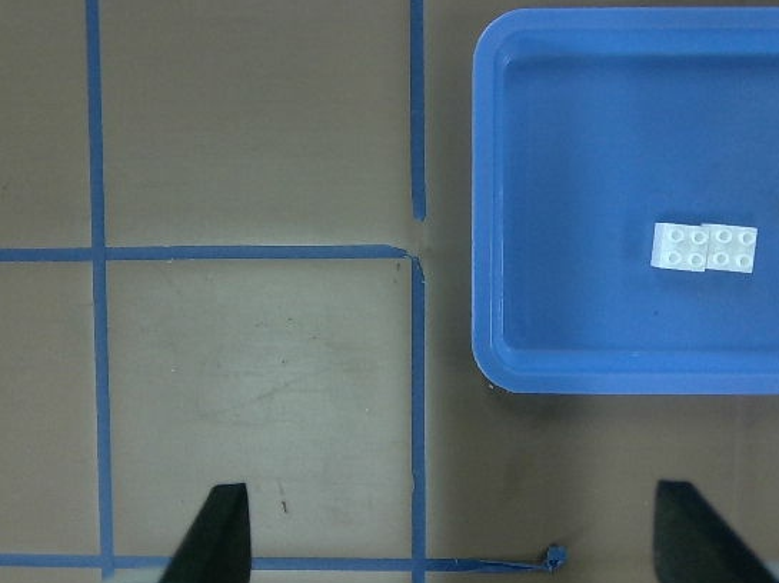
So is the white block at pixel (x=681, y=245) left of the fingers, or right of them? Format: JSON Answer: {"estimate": "right"}
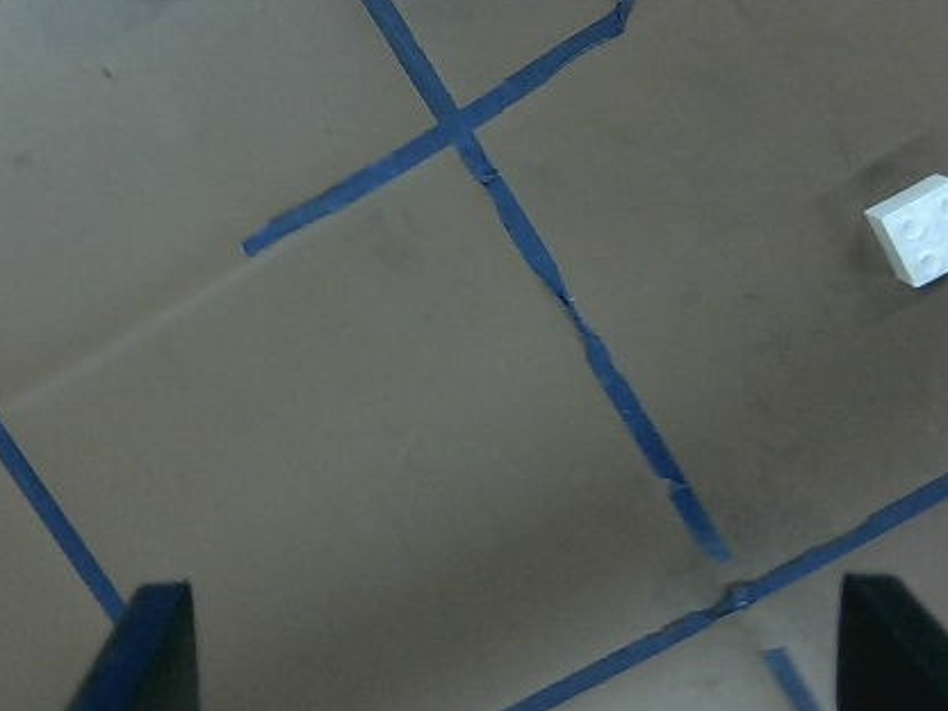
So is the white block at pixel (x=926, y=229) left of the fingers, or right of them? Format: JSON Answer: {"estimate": "right"}
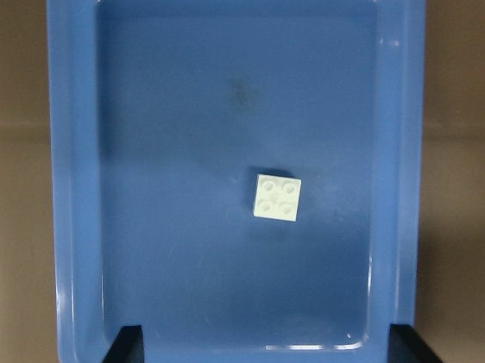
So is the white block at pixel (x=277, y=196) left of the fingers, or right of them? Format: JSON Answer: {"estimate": "right"}
